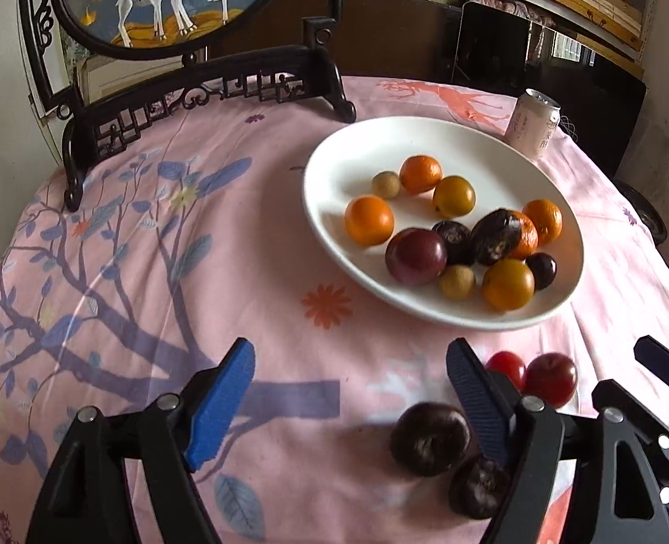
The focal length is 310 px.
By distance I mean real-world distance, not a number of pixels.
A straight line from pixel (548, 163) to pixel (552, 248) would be 20.6 cm long.
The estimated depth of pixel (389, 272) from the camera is 19.9 cm.
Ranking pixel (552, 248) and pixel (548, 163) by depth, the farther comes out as pixel (548, 163).
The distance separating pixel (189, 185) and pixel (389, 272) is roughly 21.3 cm.
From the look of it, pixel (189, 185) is 27.3 cm from the camera.
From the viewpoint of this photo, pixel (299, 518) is 12.7 cm away.
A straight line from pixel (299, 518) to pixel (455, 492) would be 8.4 cm long.
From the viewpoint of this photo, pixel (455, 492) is 11.6 cm away.
